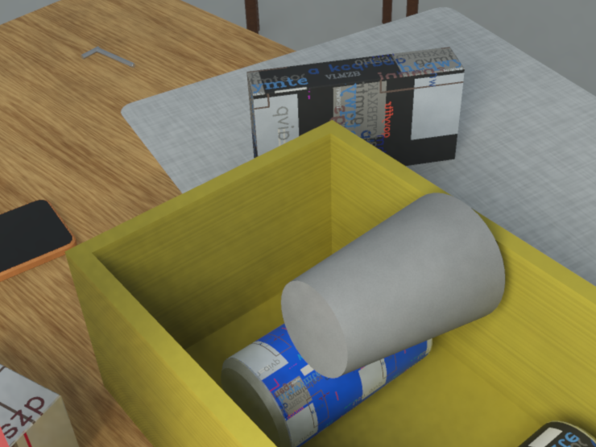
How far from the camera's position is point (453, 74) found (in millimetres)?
674

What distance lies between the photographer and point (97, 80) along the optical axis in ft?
2.804

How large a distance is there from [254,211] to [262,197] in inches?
0.41

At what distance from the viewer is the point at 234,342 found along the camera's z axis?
0.575 m

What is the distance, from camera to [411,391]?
538mm

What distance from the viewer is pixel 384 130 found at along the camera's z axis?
697 millimetres

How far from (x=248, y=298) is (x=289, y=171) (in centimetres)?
9.9

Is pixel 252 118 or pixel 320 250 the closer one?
pixel 320 250

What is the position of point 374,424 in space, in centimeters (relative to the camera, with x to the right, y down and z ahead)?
(4.7, 12.5, 52.0)

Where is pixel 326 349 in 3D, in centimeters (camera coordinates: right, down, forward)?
(1.5, 6.5, 43.4)

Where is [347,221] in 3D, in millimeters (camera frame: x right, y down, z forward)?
(35, -2, 589)

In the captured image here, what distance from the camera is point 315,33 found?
94.06 inches

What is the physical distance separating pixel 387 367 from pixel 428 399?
0.159 ft

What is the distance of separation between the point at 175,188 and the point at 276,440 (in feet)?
0.973

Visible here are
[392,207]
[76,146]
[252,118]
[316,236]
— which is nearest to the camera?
[392,207]

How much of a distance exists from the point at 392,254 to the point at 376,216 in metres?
0.120

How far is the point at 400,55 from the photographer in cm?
69.1

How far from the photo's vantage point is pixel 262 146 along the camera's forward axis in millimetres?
685

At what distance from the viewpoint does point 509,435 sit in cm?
51.0

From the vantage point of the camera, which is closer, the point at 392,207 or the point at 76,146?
the point at 392,207

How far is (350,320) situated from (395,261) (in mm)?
42

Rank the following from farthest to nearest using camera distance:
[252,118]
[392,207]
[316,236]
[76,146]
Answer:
[76,146]
[252,118]
[316,236]
[392,207]
